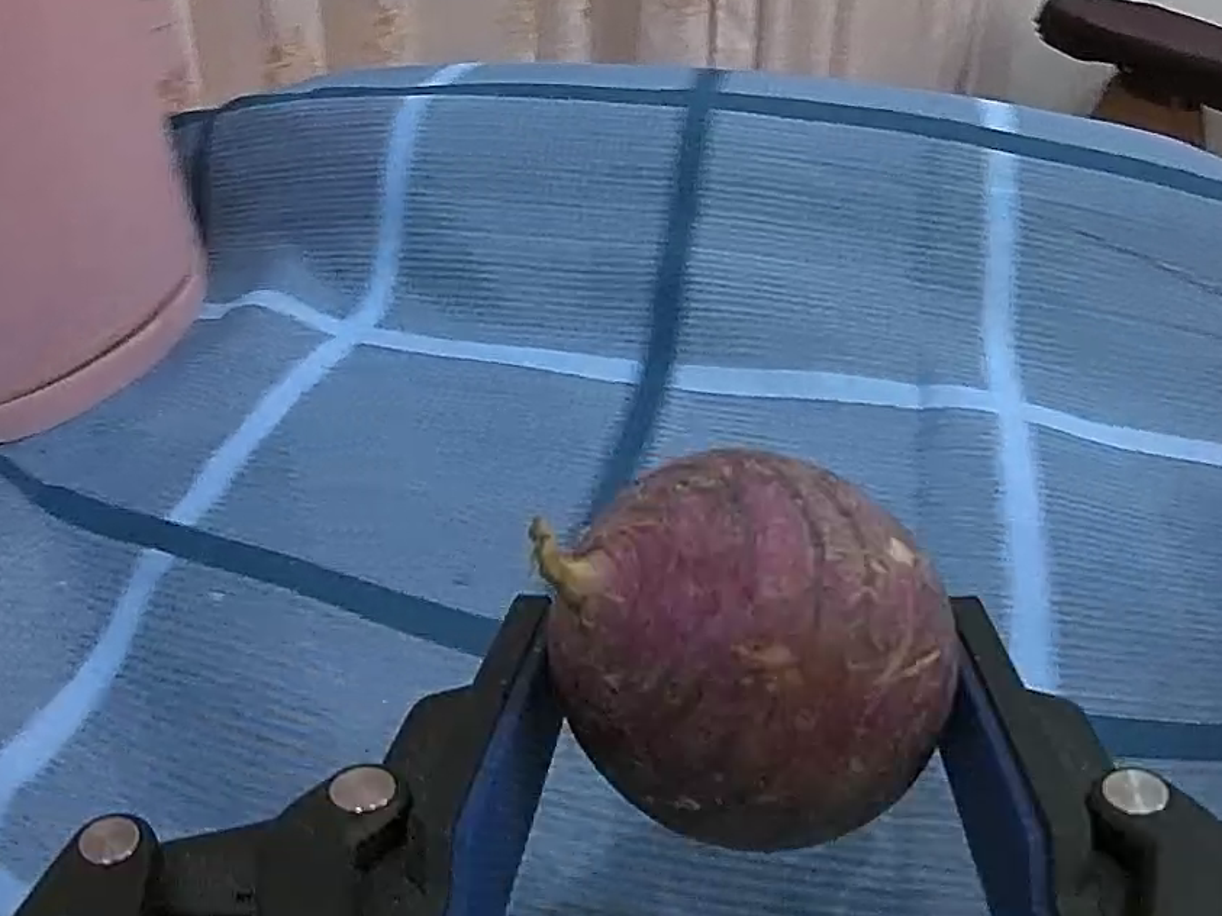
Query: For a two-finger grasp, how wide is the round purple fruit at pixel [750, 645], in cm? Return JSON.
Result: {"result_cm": 4.3}
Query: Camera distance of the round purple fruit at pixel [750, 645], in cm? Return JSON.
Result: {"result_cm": 8.4}
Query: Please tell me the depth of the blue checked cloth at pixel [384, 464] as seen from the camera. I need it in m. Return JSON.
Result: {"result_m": 0.222}
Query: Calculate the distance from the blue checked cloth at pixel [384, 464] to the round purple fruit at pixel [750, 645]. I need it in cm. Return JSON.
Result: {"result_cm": 16.8}
